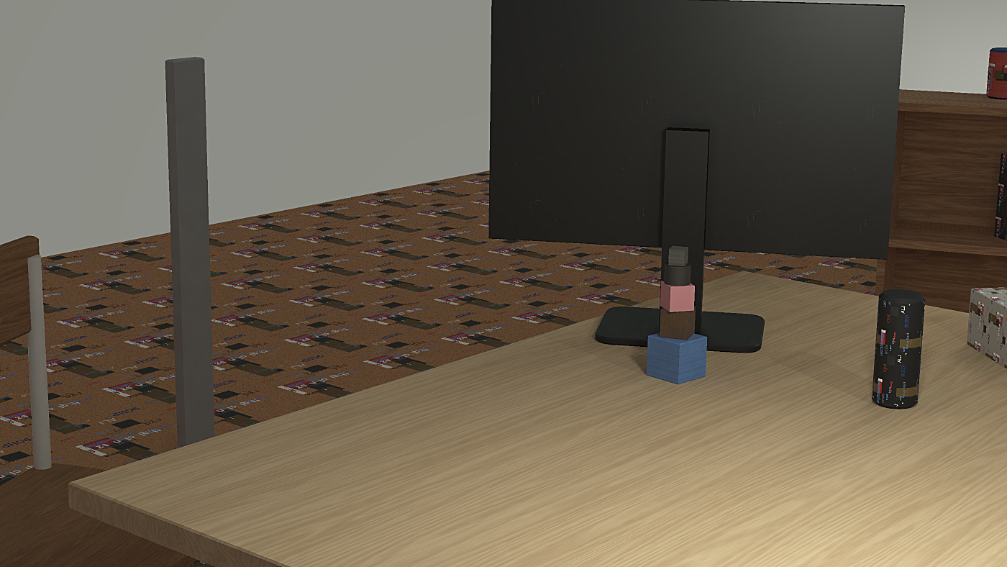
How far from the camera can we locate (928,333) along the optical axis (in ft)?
7.746

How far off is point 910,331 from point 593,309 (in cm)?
376.4

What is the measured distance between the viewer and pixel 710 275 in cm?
625.9

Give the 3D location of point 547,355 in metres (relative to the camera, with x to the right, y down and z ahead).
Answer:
(0.057, 0.092, 2.232)

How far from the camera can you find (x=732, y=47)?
88.30 inches

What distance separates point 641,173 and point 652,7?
0.219 meters

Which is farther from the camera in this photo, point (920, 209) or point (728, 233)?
point (920, 209)

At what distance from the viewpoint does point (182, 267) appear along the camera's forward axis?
163.97 inches

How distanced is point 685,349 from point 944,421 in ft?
1.045

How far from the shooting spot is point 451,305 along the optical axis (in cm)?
578.5

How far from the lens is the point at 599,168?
91.00 inches

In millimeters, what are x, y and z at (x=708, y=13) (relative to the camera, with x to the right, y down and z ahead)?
(266, -349, 2238)

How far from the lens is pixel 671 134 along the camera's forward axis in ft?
7.405

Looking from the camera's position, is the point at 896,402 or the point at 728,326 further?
the point at 728,326

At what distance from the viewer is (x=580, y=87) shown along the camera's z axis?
2.291 meters

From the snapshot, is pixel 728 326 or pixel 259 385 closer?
pixel 728 326

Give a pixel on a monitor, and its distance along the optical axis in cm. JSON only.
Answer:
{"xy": [695, 134], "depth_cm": 225.1}

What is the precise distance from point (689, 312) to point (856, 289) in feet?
13.428
